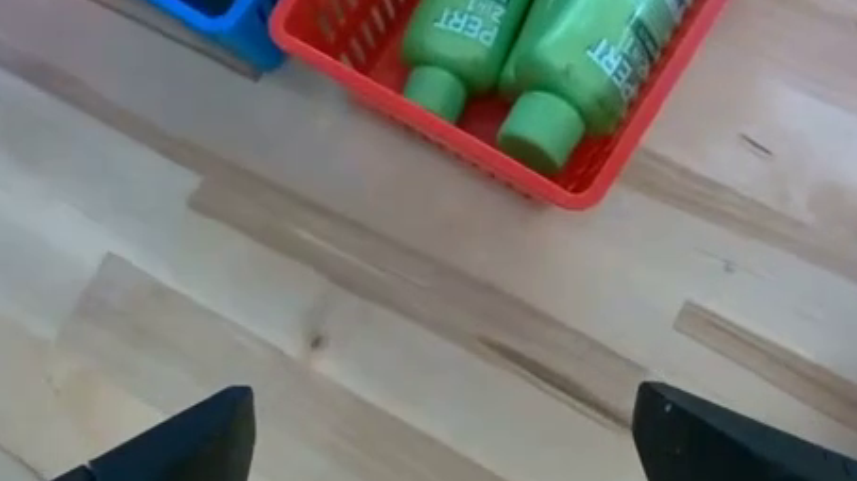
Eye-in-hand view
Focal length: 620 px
gripper move toward the blue basket at pixel 238,31:
6.1 cm to the left, 7.2 cm up, 11.4 cm forward
the green bottle at pixel 586,63 lateral offset from the gripper axis:
4.3 cm to the right
approach-axis distance from the fingertips to the cap at pixel 540,134:
8.9 cm
gripper line-up move for the red basket at pixel 338,21:
3.2 cm to the left, 7.6 cm up
fingers-to-green bottle at pixel 586,63 vertical offset, tool frame:
6.2 cm up
fingertip advance needed to reach the green bottle at pixel 586,63:
9.4 cm
forward gap from fingertips along the gripper's axis to the red basket at pixel 338,21:
13.4 cm
